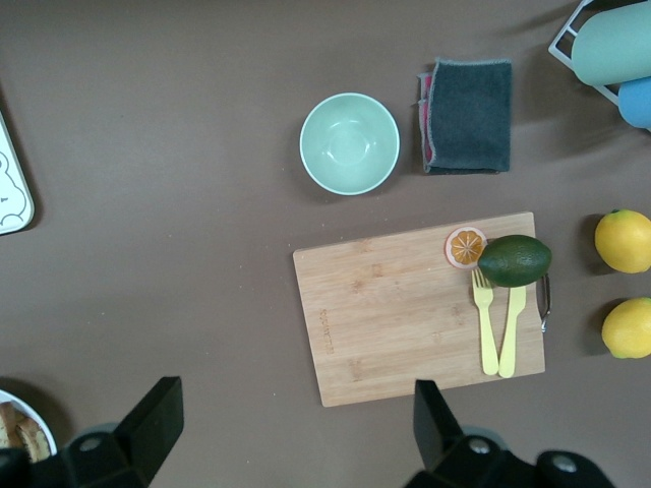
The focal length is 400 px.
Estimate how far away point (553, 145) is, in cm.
52.2
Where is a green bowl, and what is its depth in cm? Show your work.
Pixel: (349, 144)
Endpoints: (314, 179), (385, 108)
Size in the image = sqrt((385 - 314)^2 + (179 - 108)^2) = 100 px
Physical size: about 12.0 cm
Distance = focal length * physical size / size in the image = 400 * 12.0 / 100 = 48.0 cm
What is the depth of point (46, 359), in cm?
58.6
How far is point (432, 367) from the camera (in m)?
0.568
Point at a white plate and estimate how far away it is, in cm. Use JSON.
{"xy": [33, 414], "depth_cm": 56.7}
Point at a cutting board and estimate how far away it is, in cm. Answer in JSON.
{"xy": [392, 317], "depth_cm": 55.4}
